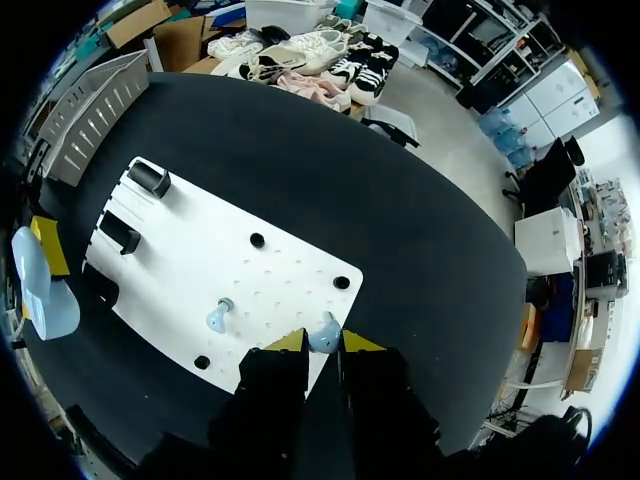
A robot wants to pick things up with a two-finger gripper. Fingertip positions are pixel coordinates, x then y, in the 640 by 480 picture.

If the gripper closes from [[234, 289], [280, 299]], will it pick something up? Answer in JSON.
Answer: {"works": false, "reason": "misses"}

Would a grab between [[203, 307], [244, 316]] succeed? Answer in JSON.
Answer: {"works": true}

